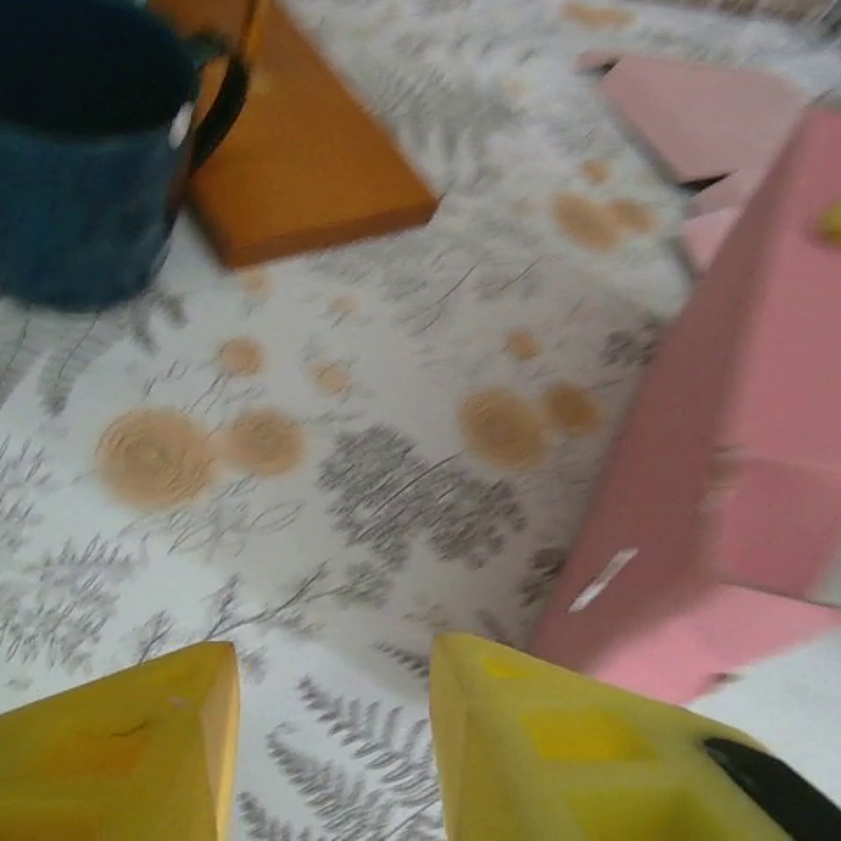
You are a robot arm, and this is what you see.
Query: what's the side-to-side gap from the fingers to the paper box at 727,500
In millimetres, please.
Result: I'd say 81 mm right.
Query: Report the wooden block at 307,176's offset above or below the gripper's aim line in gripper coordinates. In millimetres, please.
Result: Shift 36 mm up.
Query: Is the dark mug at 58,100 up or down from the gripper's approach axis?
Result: It's up in the gripper's frame.
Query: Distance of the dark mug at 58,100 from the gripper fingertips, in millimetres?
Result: 247 mm away.
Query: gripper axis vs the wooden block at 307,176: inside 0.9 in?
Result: No
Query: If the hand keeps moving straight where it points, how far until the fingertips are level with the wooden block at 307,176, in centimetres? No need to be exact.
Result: Something like 27 cm.
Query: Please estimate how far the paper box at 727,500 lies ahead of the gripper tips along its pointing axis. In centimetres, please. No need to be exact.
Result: About 5 cm along the axis.
